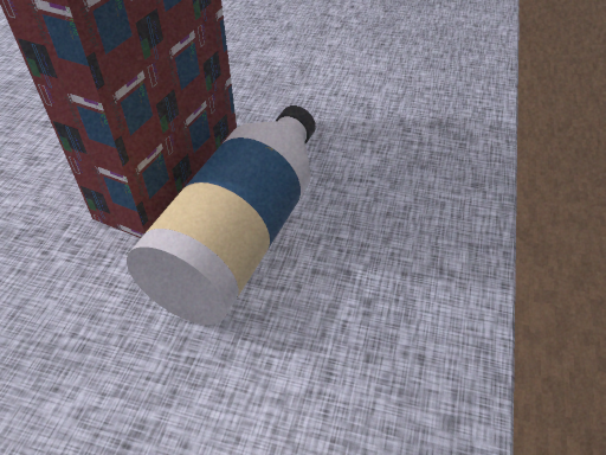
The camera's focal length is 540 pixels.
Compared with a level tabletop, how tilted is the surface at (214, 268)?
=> 49°
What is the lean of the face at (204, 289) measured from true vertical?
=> 0°
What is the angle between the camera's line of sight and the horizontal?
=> 47°
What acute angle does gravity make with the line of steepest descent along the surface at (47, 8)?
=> 0°
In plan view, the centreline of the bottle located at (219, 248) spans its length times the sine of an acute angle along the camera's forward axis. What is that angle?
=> 66°
